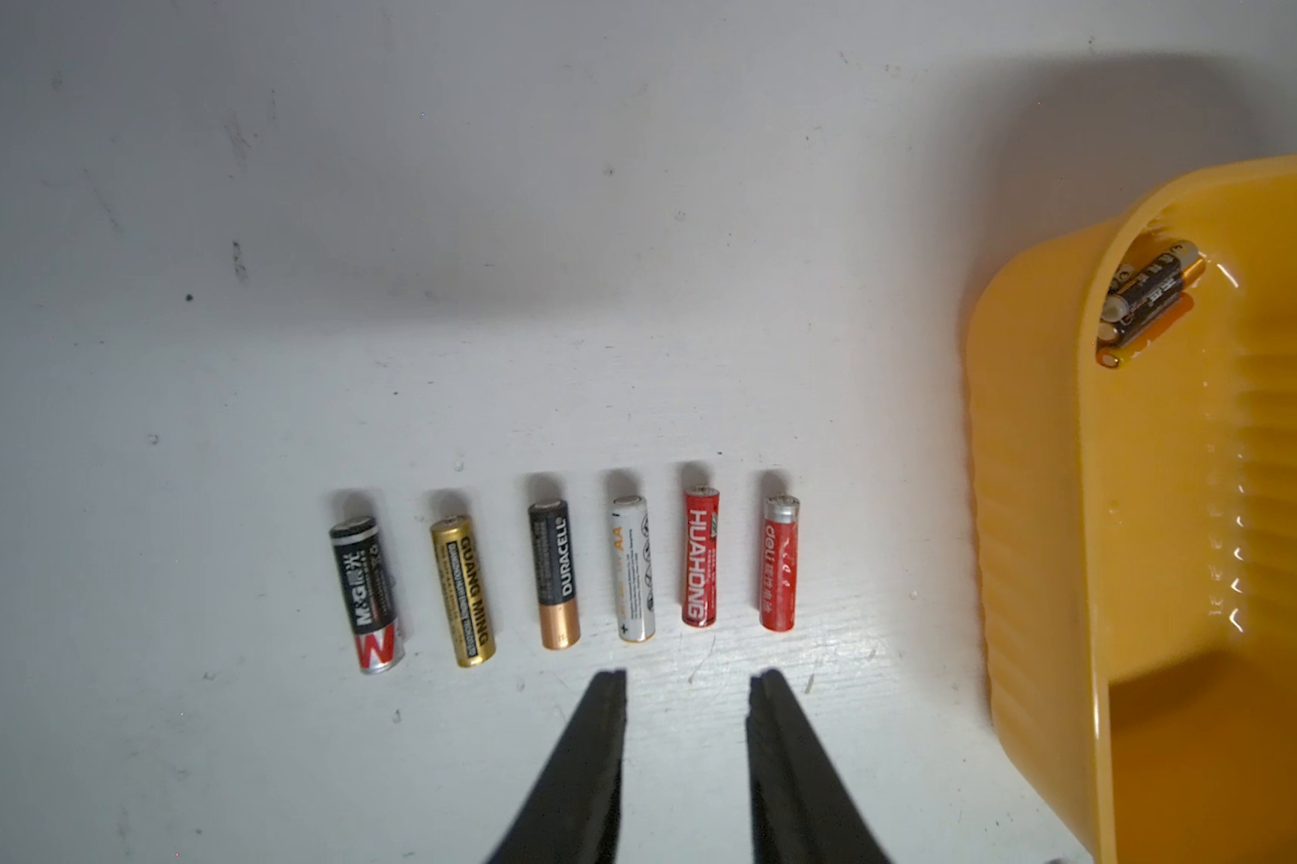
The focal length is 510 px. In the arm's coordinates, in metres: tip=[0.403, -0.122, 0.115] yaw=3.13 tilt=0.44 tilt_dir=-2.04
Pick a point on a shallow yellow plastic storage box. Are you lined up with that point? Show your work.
Shallow yellow plastic storage box: at (1196, 490)
Where the gripper would land: (643, 539)
Gap right in the image ~ 0.258 m
Gap up in the image ~ 0.002 m
Image right, in the arm's axes = (cos(yaw), sin(yaw)) = (cos(3.13), sin(3.13)) = (-1.000, 0.012)
Image up, in the arm's axes = (-sin(yaw), cos(yaw)) = (-0.012, -1.000)
Move = gap right * image right + gap up * image up = 0.258 * (-1.000, 0.012) + 0.002 * (-0.012, -1.000) = (-0.258, 0.001) m
Goal = tip + move = (0.403, -0.122) + (-0.258, 0.001) = (0.145, -0.121) m
Distance to move = sqrt((-0.258)**2 + 0.001**2) = 0.258 m
Lined up (within 0.02 m)? 0.258 >= 0.02, so no
